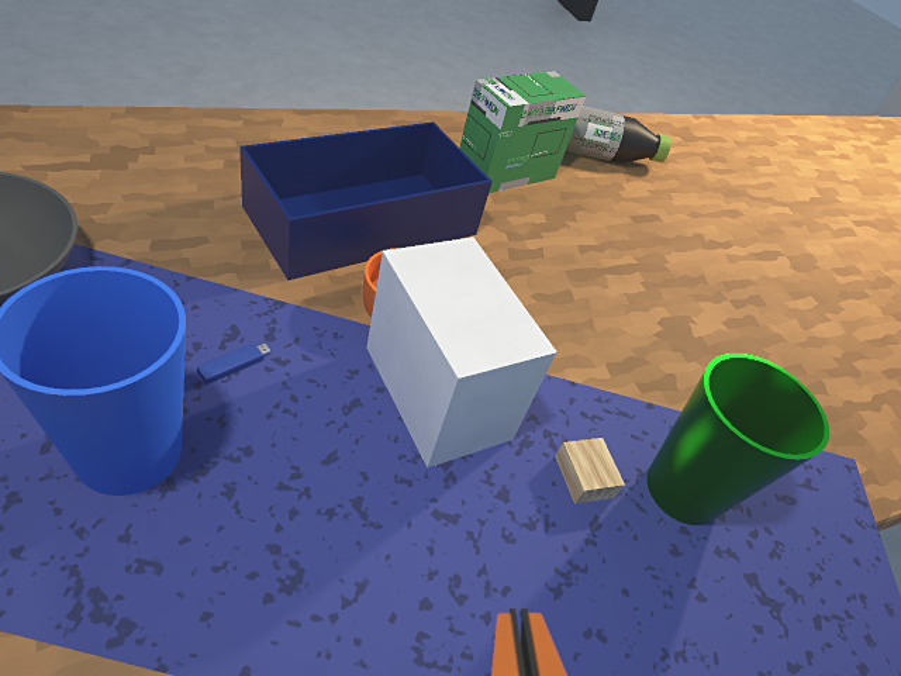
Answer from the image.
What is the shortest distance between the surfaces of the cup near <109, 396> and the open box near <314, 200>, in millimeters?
143 millimetres

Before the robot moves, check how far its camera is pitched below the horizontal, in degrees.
46°

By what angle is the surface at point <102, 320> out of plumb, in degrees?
7°

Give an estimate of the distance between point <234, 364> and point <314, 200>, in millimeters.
204 millimetres

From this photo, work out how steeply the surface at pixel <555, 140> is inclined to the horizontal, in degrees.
90°

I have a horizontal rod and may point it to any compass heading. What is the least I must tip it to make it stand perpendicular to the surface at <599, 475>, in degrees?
90°

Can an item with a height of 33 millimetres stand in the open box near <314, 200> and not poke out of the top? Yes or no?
Yes

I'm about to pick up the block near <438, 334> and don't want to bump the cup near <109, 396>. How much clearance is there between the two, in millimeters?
126 millimetres

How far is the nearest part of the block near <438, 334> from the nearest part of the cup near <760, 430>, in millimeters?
87 millimetres

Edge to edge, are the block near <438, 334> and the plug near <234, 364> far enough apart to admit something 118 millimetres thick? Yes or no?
No

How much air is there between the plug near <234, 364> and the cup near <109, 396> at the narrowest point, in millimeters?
34 millimetres

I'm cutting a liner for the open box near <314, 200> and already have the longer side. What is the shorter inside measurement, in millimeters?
94 millimetres

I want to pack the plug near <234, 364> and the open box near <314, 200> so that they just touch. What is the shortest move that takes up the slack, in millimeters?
72 millimetres

